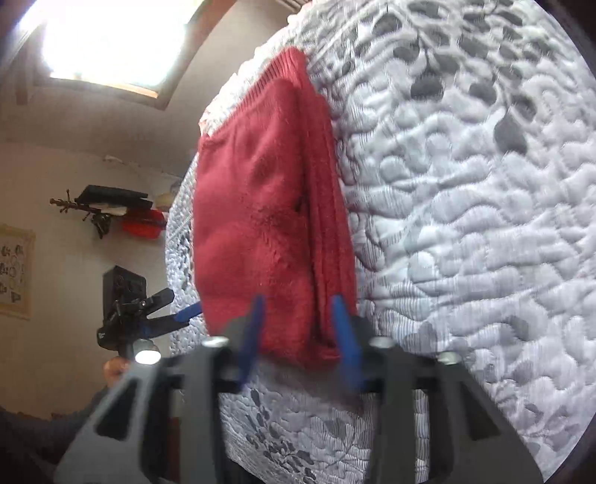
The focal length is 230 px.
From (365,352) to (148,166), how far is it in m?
2.84

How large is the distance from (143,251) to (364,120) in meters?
2.46

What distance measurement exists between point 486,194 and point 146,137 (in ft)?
8.46

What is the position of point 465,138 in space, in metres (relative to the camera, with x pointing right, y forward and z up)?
(0.096, 0.096, 0.061)

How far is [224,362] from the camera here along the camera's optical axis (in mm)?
72

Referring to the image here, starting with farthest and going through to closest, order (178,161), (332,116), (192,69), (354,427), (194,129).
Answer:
(178,161) → (194,129) → (192,69) → (332,116) → (354,427)

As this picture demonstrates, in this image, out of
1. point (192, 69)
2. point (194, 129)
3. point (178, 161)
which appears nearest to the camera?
point (192, 69)

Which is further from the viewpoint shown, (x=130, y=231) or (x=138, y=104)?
(x=130, y=231)

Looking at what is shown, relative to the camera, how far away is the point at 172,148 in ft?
6.61

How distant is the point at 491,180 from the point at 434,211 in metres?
0.04

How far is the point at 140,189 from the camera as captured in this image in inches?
78.67

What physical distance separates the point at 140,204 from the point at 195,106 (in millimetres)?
1009

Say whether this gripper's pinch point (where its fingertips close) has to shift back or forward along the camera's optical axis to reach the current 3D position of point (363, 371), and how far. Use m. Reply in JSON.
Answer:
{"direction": "back", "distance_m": 0.061}

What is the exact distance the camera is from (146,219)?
1.82 m

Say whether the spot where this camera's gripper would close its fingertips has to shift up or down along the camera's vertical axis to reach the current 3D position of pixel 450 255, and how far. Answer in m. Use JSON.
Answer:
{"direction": "up", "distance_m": 0.030}

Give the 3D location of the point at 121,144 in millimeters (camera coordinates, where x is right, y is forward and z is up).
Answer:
(-1862, 1675, 1042)

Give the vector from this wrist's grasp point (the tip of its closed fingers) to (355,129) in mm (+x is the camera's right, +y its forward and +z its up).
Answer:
(42, 26, 124)

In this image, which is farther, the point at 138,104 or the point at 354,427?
the point at 138,104

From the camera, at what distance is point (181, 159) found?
2.21 meters

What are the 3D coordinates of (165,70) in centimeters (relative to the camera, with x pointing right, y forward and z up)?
(-110.6, 122.0, 143.8)

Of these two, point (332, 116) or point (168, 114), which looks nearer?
point (332, 116)

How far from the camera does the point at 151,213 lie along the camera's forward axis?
72.58 inches

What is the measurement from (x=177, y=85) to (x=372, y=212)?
6.774ft

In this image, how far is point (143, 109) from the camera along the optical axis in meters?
1.44

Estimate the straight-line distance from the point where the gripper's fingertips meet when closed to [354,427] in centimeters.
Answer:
11.9

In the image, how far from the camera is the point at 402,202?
0.420 ft

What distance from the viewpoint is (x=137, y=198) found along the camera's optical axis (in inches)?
63.00
